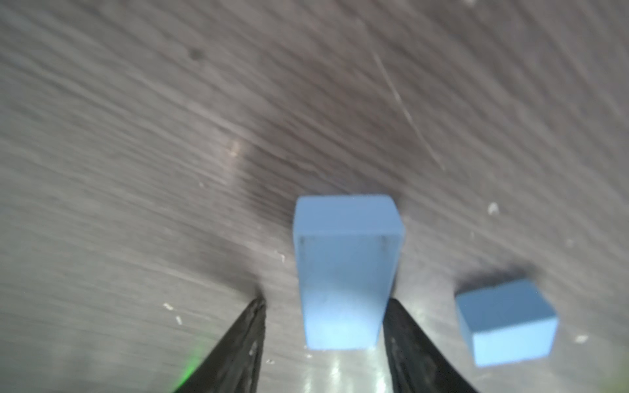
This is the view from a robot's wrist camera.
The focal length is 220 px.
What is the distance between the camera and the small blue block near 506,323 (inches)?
3.2 inches
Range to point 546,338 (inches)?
3.3 inches
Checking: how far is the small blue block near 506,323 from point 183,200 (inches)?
4.7 inches
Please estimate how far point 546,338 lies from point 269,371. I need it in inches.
5.3 inches
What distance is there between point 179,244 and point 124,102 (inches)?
1.8 inches
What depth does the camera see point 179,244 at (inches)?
3.0 inches
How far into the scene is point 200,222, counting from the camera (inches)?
2.8 inches
